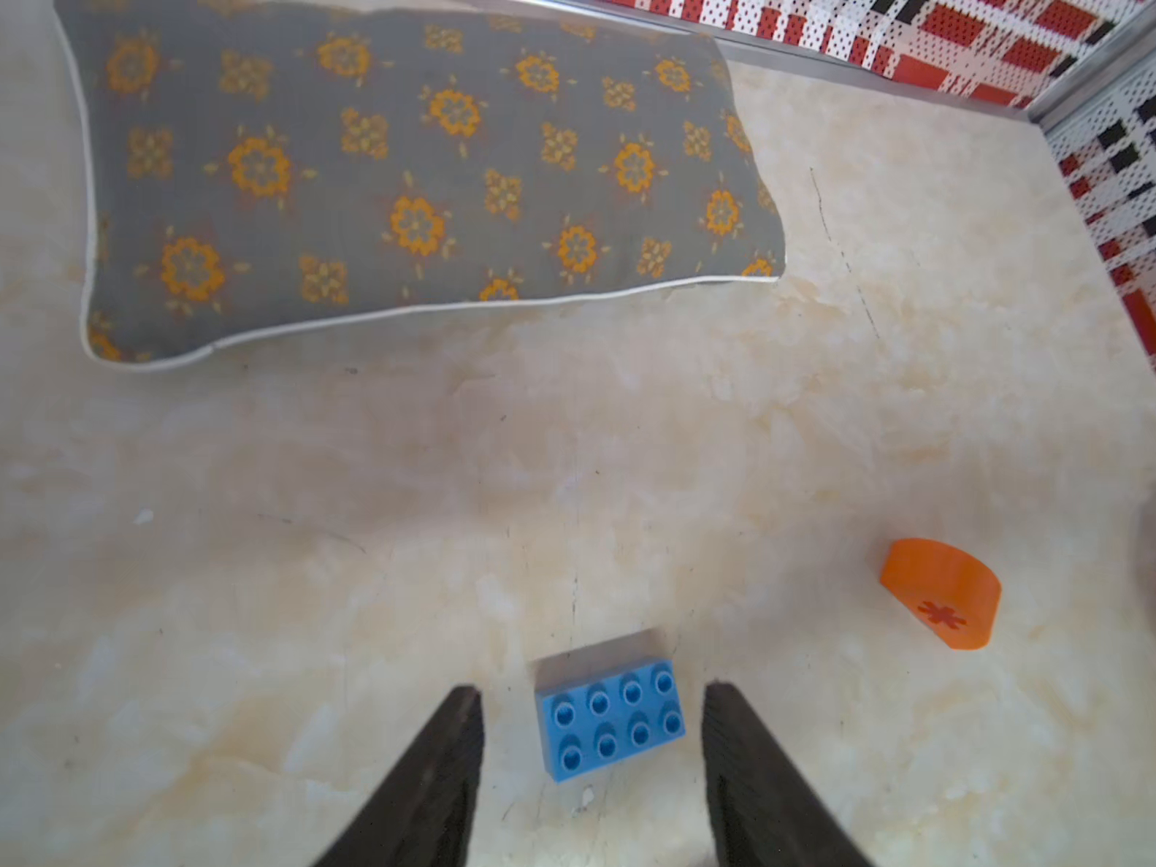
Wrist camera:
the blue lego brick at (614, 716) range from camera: 0.221 m
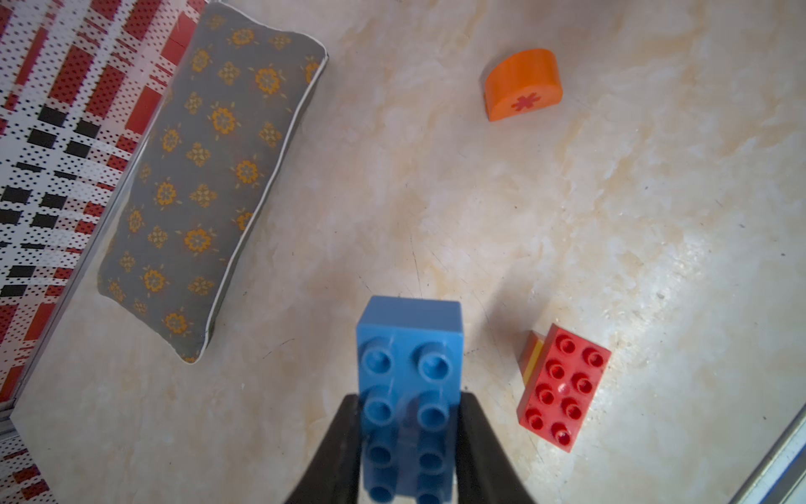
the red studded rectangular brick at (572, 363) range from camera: 0.176 m
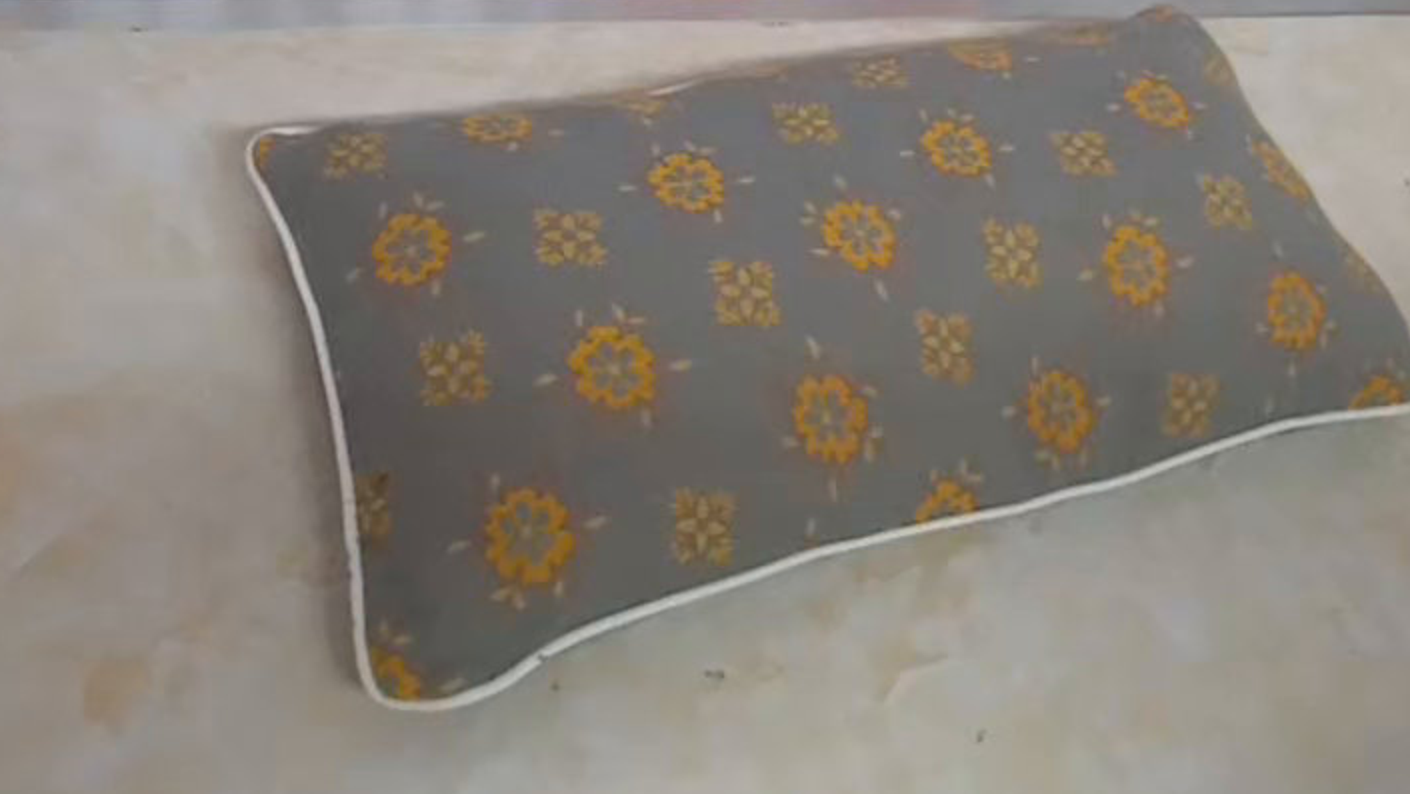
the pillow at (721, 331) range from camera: 0.376 m
